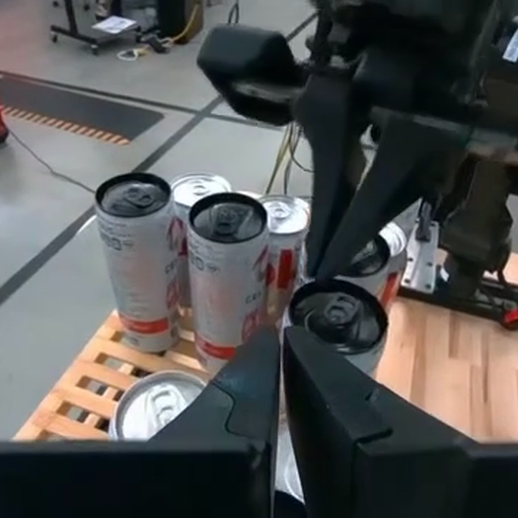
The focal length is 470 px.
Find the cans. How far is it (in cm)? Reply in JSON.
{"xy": [228, 274], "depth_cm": 31.7}
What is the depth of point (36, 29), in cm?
423.4
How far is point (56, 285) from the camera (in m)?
1.87
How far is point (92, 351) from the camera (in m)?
0.42
